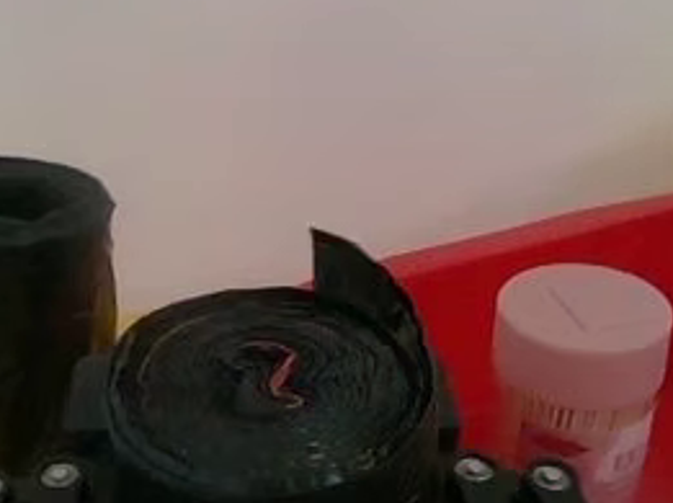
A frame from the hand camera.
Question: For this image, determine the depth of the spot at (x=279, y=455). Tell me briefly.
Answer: Looks like 141 mm.

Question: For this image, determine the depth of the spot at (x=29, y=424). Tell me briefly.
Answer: Looks like 200 mm.

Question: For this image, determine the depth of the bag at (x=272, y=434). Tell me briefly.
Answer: Looks like 144 mm.

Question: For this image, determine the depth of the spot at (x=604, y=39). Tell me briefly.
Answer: Looks like 483 mm.

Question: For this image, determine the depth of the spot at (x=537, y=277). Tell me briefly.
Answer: Looks like 353 mm.

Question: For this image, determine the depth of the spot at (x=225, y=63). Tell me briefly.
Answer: Looks like 400 mm.

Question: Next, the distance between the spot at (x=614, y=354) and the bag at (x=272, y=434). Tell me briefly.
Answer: approx 193 mm

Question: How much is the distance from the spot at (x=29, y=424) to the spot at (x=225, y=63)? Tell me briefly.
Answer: About 229 mm.

